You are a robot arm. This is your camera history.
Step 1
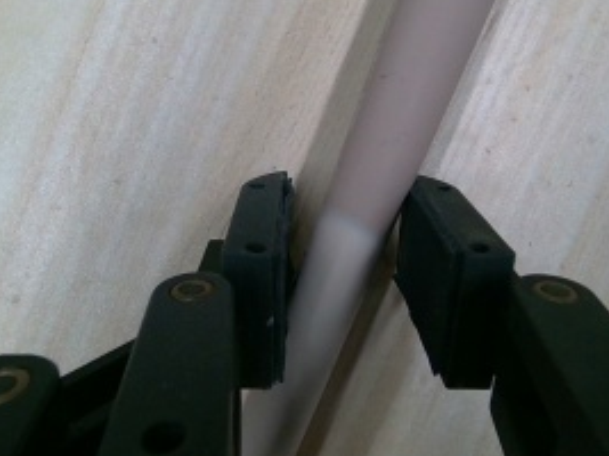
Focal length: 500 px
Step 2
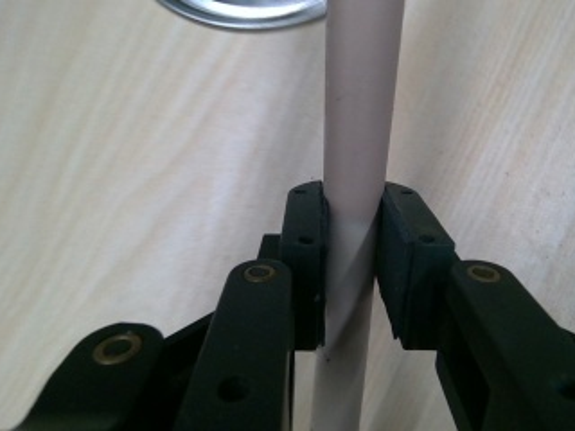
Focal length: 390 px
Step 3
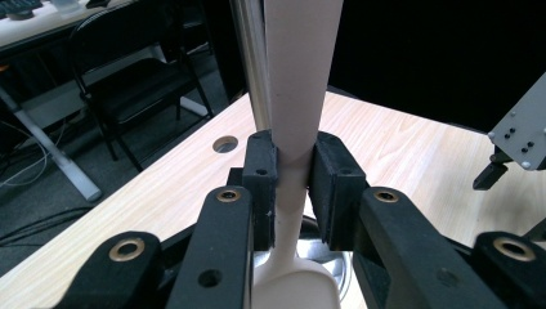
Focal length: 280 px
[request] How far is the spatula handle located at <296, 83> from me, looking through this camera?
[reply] 0.078 meters
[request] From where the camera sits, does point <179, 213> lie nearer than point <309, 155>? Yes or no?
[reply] No
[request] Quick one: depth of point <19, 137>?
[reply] 1.626 meters
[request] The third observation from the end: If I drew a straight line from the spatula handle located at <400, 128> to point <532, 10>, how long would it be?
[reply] 0.060 meters
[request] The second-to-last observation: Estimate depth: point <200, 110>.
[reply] 0.176 meters
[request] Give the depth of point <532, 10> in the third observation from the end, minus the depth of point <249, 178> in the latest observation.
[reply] 0.038 meters
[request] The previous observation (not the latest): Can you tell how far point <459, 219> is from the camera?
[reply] 0.149 meters
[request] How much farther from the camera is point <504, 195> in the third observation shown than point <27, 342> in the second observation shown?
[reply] 0.216 meters
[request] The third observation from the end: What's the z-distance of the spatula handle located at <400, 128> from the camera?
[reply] 0.087 meters
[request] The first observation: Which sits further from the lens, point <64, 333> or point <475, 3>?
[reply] Point <64, 333>
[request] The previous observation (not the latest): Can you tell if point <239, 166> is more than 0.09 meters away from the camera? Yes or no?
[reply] Yes
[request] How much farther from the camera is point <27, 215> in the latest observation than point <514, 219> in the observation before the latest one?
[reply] 1.169 meters
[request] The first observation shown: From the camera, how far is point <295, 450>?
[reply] 0.101 meters
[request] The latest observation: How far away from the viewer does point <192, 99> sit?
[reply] 1.883 meters
